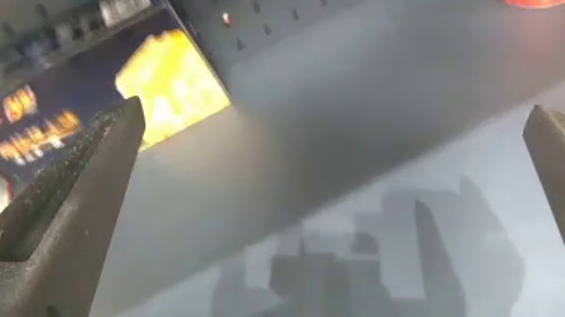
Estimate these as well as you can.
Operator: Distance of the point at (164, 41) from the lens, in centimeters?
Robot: Roughly 32.2 cm from the viewpoint.
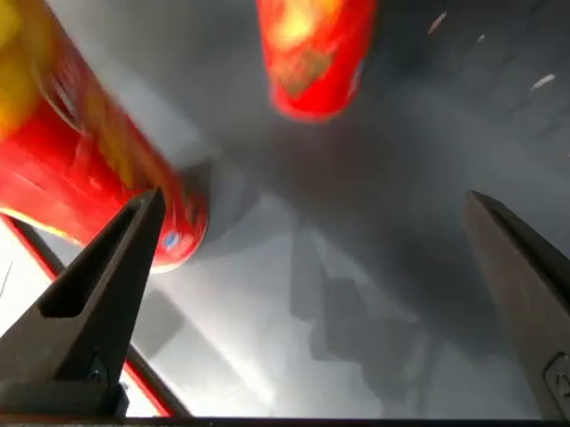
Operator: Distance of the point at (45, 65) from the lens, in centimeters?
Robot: Roughly 10.6 cm from the viewpoint.
